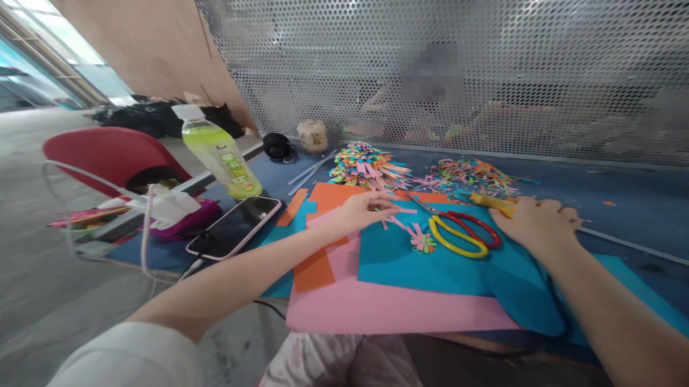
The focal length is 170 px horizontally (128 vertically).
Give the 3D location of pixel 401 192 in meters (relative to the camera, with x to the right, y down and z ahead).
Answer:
(0.122, -0.006, 0.382)

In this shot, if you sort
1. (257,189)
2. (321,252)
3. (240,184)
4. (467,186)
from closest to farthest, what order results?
(321,252)
(240,184)
(257,189)
(467,186)

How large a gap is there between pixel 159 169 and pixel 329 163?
1002 mm

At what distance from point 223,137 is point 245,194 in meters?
0.15

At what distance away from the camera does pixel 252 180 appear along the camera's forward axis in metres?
0.34

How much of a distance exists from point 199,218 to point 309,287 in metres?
0.25

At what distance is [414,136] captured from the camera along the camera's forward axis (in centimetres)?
60.3

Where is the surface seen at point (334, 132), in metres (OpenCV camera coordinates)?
(-0.048, -0.305, 0.623)

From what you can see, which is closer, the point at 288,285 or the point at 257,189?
the point at 288,285

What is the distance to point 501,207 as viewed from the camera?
331 millimetres

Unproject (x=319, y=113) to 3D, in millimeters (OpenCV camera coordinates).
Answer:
(-103, -389, 605)

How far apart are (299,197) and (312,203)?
1.63 inches

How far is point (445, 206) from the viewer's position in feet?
1.14

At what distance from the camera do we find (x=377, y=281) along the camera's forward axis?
222mm

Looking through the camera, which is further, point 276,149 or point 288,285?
point 276,149

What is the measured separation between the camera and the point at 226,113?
2.36 metres

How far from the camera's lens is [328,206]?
0.34 metres

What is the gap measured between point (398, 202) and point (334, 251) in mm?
181

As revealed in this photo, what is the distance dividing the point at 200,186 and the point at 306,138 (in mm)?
337

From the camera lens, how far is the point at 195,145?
0.25 metres

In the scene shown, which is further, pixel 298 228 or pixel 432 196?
pixel 432 196

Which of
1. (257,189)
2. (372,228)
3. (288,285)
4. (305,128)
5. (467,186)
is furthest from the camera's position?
(305,128)

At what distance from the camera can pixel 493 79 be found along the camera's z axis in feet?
2.08
